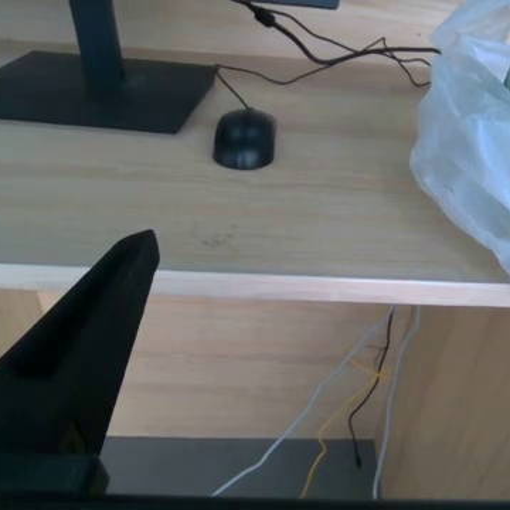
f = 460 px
required jaw opening for the black mouse = 4.9 cm
